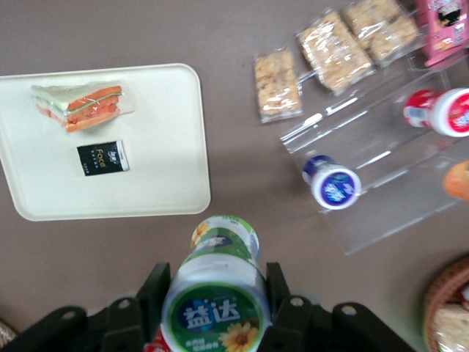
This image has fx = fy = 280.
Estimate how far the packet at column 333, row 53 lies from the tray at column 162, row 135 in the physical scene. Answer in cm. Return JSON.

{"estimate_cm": 31.2}

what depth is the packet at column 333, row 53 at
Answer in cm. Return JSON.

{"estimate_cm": 42.7}

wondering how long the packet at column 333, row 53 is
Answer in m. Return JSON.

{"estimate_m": 0.114}

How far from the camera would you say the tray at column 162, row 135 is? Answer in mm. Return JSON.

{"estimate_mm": 504}

